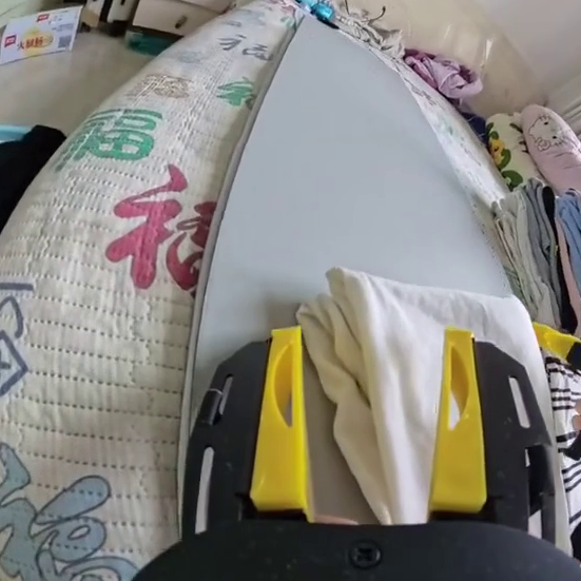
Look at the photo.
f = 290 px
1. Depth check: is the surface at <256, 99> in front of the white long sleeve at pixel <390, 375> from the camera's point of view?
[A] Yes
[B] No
[B] No
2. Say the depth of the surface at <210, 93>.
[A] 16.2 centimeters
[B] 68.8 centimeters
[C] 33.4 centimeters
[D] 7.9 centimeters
[C] 33.4 centimeters
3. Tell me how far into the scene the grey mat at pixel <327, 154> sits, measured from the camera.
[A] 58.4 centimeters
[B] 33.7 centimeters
[B] 33.7 centimeters
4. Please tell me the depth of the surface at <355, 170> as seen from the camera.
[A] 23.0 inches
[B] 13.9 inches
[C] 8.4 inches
[B] 13.9 inches
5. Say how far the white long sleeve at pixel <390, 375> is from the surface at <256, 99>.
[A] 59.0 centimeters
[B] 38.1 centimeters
[B] 38.1 centimeters
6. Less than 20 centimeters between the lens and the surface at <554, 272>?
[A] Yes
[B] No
[B] No
